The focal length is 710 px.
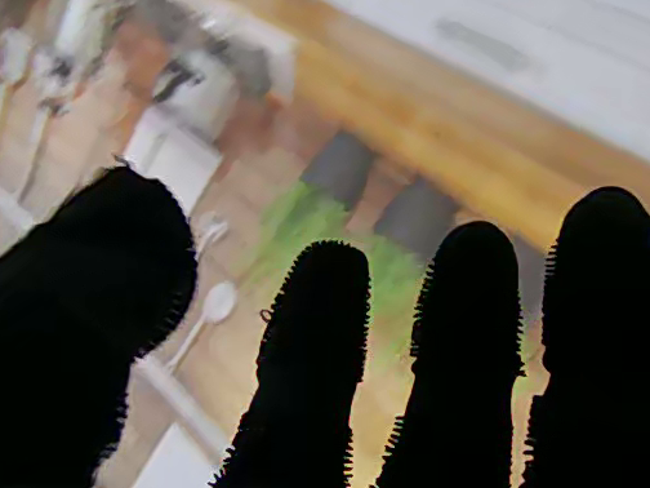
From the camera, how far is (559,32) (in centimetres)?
45.2

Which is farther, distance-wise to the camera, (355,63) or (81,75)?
(81,75)

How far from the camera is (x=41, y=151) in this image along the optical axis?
72.8 centimetres

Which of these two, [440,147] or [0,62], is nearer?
[440,147]

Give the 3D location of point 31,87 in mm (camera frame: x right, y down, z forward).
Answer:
(-287, -155, 731)

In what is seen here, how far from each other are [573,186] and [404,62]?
0.164 metres

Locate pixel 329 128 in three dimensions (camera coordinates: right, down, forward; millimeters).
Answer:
(5, -89, 547)

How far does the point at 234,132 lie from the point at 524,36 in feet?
0.828

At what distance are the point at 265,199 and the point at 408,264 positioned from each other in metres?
0.139

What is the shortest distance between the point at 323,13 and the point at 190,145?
0.160 metres

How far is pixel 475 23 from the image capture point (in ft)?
1.601

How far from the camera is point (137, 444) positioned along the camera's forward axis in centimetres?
57.1

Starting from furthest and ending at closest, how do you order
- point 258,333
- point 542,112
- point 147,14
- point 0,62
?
point 0,62 → point 147,14 → point 258,333 → point 542,112

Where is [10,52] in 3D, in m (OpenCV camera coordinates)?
(-0.311, -0.192, 0.741)

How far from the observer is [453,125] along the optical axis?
49.2cm

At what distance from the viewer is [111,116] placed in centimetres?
68.3

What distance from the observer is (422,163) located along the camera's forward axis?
1.636 ft

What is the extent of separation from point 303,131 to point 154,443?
0.882 ft

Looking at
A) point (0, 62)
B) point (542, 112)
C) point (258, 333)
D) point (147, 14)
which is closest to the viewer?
point (542, 112)

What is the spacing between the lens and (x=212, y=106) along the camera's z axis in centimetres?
61.7

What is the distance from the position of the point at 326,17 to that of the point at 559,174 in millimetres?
235

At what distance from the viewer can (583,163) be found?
435 millimetres
